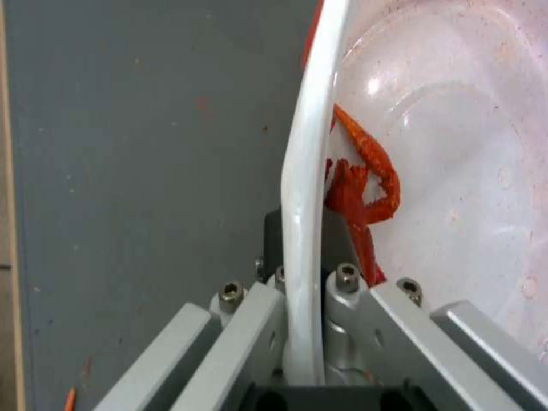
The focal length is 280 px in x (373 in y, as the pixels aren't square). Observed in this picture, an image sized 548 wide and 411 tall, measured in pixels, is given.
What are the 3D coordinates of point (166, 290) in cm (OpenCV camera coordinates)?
(-7.2, 4.3, 18.5)

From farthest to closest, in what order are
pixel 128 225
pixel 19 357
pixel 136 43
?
pixel 136 43 → pixel 128 225 → pixel 19 357

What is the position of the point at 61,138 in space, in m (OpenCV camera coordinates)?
(-0.153, -0.036, 0.198)

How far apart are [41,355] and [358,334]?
176mm

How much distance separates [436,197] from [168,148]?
0.196 metres

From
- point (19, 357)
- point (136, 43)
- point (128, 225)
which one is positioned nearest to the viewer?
point (19, 357)

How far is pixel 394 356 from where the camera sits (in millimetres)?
74

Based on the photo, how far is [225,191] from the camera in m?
0.221

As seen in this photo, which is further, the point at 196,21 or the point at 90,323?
the point at 196,21

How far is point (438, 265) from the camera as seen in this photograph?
179mm

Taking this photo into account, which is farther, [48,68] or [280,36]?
[280,36]

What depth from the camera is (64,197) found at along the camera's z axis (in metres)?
0.185

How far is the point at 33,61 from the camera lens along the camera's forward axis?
0.211 m

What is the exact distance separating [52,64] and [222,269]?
0.180 metres

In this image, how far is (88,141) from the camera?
0.203 metres

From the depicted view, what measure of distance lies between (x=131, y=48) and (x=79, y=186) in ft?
0.345

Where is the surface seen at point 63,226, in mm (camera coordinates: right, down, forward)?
(-138, 10, 180)

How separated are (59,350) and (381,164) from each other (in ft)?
0.666

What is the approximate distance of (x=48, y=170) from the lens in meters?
0.188

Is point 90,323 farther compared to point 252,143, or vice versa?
point 252,143

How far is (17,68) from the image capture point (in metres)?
0.205

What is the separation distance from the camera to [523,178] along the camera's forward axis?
0.173 metres

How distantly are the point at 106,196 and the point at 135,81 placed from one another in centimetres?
8.1
